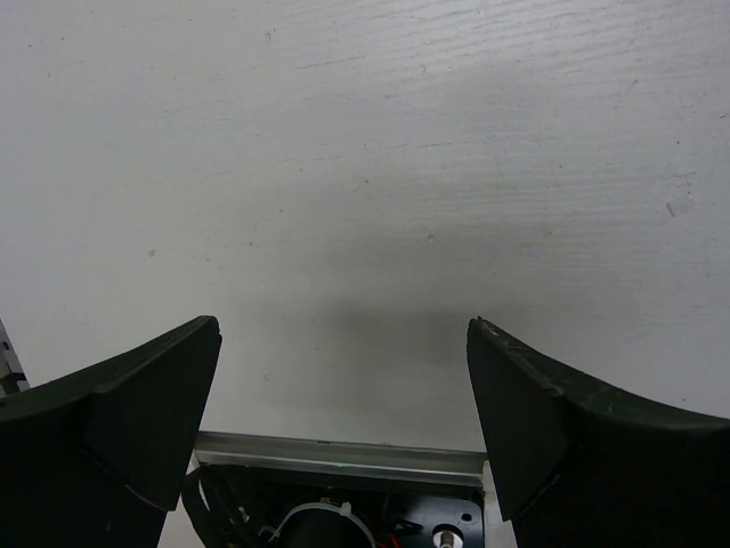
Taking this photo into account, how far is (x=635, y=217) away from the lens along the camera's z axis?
0.197m

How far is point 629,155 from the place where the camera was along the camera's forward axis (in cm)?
18.9

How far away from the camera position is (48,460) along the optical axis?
0.230 ft

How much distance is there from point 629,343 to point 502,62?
14.6 cm

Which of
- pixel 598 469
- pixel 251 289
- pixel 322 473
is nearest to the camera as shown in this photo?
pixel 598 469

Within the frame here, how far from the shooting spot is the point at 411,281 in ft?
0.774

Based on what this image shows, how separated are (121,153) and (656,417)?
0.273m

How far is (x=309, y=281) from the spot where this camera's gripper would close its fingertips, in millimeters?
105

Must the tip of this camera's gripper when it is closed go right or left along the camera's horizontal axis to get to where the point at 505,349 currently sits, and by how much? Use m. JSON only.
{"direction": "right", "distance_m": 0.042}

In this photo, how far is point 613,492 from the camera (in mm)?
64

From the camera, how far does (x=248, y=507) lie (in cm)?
32.6

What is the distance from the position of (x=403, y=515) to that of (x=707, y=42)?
11.47 inches

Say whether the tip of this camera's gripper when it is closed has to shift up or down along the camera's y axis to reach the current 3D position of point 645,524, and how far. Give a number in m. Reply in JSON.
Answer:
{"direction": "down", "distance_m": 0.017}

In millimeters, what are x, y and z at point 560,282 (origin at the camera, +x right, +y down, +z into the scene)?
(99, 2, 216)

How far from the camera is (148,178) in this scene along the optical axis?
253 millimetres

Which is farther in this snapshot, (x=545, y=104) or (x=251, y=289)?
(x=251, y=289)

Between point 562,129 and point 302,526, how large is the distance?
26.3cm

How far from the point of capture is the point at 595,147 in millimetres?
191

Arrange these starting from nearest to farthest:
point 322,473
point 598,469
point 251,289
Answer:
point 598,469, point 251,289, point 322,473

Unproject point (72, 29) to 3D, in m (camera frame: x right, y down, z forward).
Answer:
(-0.149, -0.131, 0.233)

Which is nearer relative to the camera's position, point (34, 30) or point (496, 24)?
point (496, 24)

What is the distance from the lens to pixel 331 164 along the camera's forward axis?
0.224 m

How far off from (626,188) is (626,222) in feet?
0.049

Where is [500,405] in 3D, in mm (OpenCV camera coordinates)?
(37, 32, 114)

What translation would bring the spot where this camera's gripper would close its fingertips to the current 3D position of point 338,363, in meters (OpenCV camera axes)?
(-0.005, 0.034, 0.118)

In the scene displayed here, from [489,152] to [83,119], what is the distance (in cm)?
22.2

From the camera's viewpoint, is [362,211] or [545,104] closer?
[545,104]
